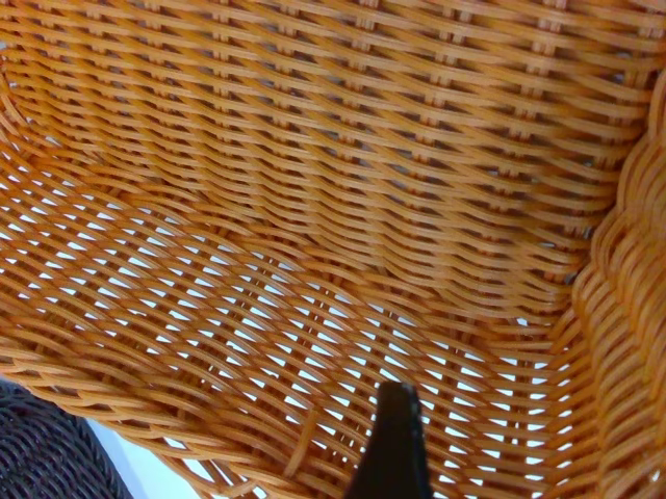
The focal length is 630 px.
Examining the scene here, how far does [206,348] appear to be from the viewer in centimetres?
20.4

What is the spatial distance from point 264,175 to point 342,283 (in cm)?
4.8

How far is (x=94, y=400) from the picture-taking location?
0.618ft

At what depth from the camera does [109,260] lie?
0.752 feet

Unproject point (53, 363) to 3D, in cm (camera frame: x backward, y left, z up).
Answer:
(-19.7, 8.5, -3.3)

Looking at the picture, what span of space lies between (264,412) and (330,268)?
58mm

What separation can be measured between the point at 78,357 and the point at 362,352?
8.9cm

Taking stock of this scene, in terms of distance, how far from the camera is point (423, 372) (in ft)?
0.649

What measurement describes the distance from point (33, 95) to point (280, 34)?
0.391ft

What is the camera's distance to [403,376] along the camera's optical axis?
0.643ft

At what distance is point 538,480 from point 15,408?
0.344 m

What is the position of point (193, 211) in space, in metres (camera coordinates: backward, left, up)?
(-0.243, 0.052, 0.017)

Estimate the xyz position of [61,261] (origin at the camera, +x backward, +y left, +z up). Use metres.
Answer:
(-0.229, 0.095, -0.002)

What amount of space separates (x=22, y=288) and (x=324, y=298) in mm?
104

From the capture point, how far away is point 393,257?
214 millimetres

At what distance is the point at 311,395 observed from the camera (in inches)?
7.56

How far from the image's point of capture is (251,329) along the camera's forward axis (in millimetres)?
209

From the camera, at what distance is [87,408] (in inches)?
7.58
